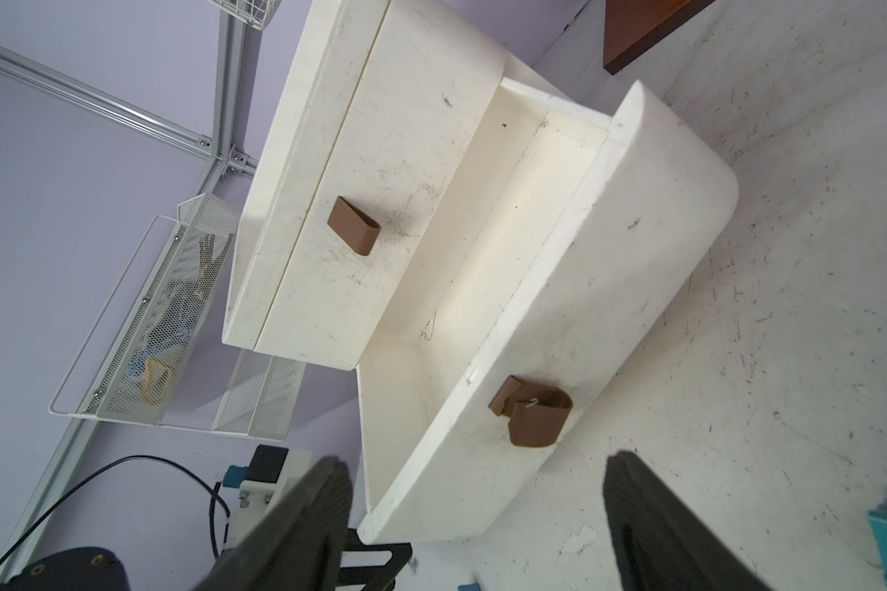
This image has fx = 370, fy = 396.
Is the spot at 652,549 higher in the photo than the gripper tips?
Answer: no
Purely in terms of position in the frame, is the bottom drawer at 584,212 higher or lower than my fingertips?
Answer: higher
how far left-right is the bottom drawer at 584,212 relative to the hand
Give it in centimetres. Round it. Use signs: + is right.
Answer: 4
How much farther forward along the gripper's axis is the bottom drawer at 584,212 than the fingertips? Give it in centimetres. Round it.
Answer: 8
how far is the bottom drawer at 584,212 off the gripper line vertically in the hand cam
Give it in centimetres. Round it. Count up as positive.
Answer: 4
